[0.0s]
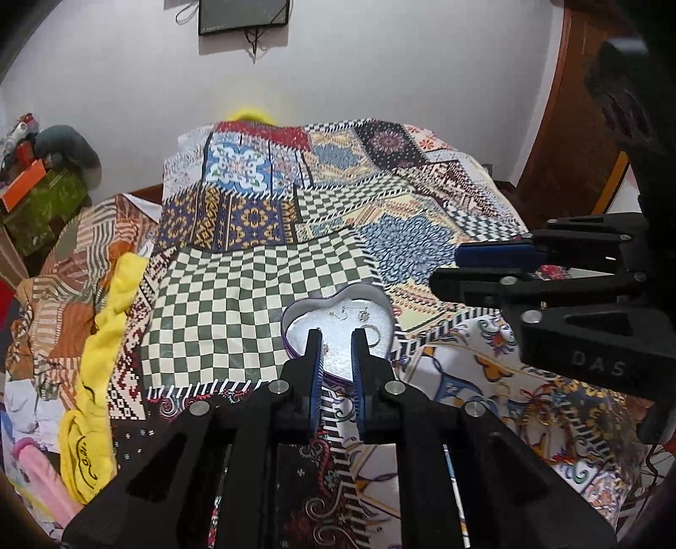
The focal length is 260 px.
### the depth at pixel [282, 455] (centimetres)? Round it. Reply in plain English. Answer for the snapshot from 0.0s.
It's 16 cm away.

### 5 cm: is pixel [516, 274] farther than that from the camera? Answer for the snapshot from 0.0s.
Yes.

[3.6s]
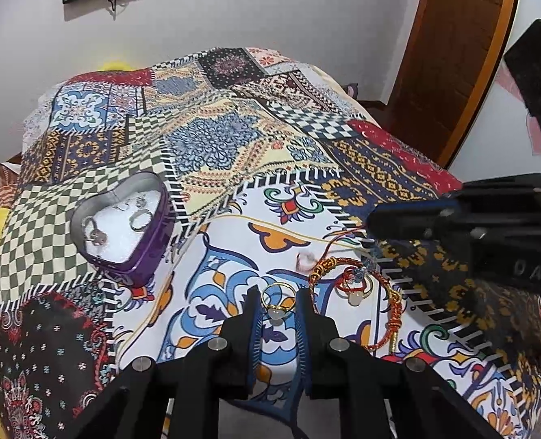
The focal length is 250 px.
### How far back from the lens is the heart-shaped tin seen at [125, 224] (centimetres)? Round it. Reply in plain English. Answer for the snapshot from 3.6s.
19 cm from the camera.

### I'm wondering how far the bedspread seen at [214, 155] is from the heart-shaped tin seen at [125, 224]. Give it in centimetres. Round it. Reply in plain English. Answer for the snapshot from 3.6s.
It comes to 13 cm.

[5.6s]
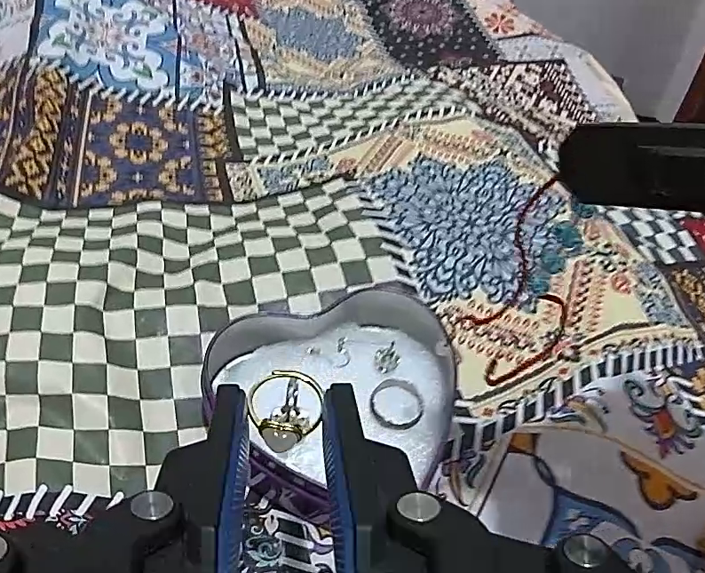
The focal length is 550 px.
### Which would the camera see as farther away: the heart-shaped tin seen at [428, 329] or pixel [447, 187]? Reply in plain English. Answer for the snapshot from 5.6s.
My answer is pixel [447, 187].

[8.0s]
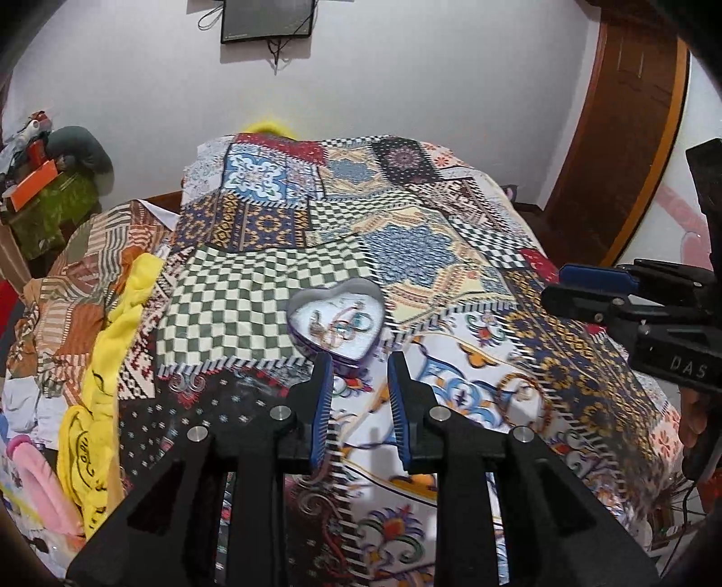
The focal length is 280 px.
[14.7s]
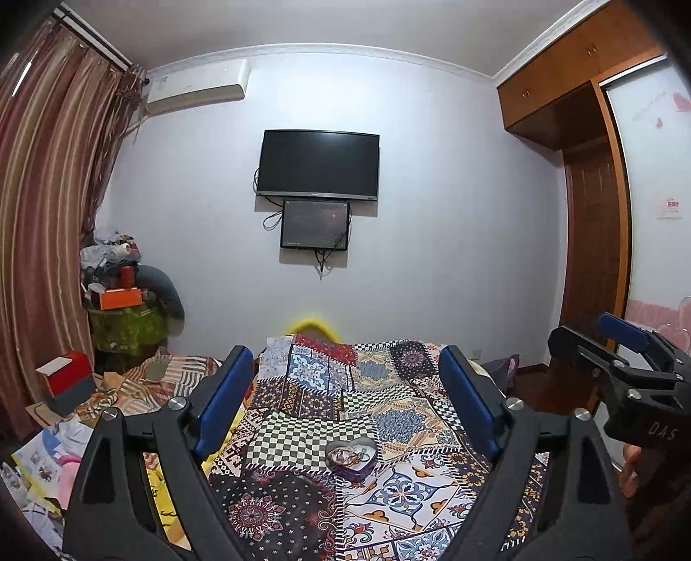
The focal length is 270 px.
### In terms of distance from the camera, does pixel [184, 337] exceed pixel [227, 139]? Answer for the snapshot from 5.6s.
No.

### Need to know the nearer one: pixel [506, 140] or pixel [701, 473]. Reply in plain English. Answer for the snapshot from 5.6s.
The nearer one is pixel [701, 473].

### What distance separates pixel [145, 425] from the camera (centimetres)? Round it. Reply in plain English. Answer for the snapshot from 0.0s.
I'd say 17 cm.

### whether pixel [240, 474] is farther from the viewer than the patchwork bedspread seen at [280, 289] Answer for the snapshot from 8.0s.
No.

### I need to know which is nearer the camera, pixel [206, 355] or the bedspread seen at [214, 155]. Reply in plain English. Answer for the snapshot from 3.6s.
Closer: pixel [206, 355]

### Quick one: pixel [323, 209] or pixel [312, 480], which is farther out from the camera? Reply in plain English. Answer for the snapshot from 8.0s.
Pixel [323, 209] is farther.

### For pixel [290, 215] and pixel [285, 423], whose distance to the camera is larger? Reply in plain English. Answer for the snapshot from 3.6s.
Pixel [290, 215] is farther.

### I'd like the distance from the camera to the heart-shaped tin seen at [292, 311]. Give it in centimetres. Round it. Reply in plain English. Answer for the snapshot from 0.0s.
Roughly 23 cm.

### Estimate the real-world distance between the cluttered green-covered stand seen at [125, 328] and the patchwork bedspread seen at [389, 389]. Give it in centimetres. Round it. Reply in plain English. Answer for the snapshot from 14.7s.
142 cm or so.

